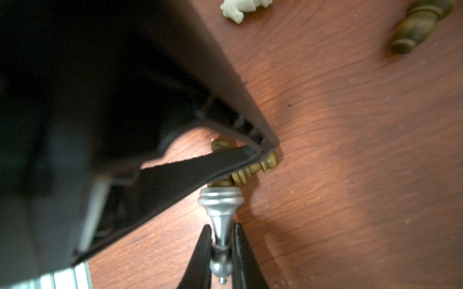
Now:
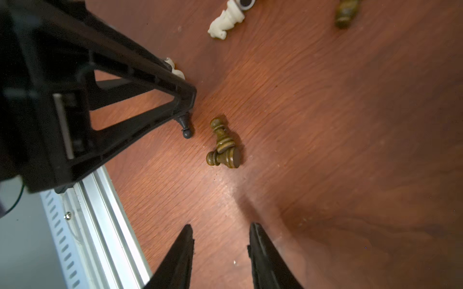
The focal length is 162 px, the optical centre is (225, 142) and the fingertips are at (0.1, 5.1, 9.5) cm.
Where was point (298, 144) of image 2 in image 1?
[299, 187]
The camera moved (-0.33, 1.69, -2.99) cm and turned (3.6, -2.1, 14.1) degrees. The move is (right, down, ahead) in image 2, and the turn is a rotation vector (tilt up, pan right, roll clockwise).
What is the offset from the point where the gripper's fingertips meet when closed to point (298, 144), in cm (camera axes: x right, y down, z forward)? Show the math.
In image 1: (299, 187)
Lens distortion: small
With the camera's turn undone = (299, 187) rotated by (-3.6, 2.1, -14.1) degrees = (318, 178)
Disparity in y = 178 - 144 = 34 px
Pixels from centre = 178 - 142 = 36 px
Depth = (focal length · move down - pixels from centre · move ahead) / disparity = (162 · 1.69 - 36 · (-2.99)) / 34 = (273.78 - (-107.64)) / 34 = 381.42 / 34 = 11.2 cm
Right of the camera = (x - centre x) · depth / focal length = (298 - 225) · 11.2 / 162 = 5.0 cm
Down from the camera = (y - centre y) · depth / focal length = (144 - 142) · 11.2 / 162 = 0.1 cm
Offset = (right, down, depth) - fingertips = (5.0, 0.1, 11.2) - (0.1, 5.1, 9.5) = (4.9, -5.0, 1.7) cm
Between the fingers? no
